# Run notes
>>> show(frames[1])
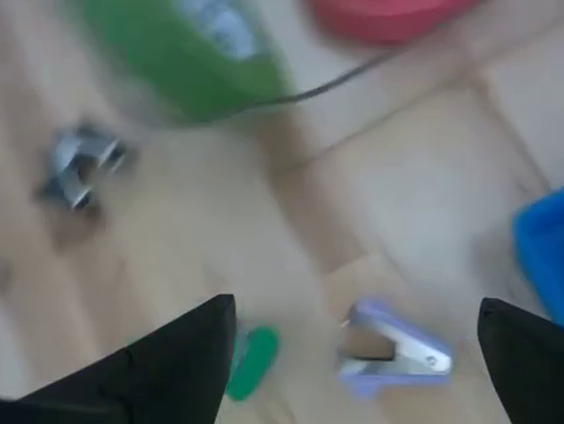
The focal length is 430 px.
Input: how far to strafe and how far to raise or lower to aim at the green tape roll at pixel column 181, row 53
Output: left 5.8 centimetres; up 6.4 centimetres
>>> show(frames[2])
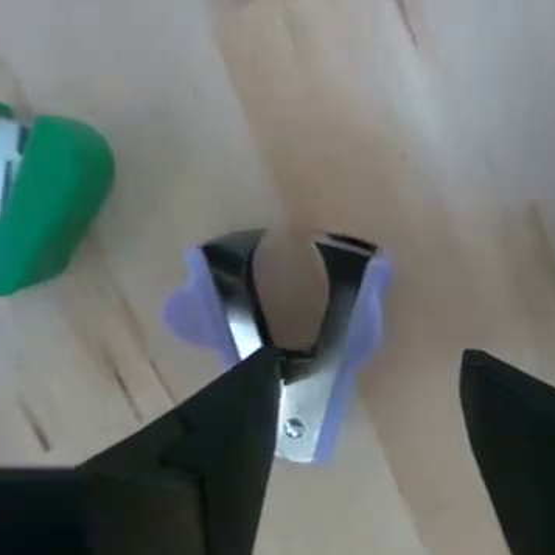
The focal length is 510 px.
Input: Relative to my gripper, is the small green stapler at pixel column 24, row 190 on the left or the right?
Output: left
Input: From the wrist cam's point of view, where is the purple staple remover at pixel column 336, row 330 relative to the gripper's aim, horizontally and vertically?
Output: left 0.8 centimetres; up 0.6 centimetres
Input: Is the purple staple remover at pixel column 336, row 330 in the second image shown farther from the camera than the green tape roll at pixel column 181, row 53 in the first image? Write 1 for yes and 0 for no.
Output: 0
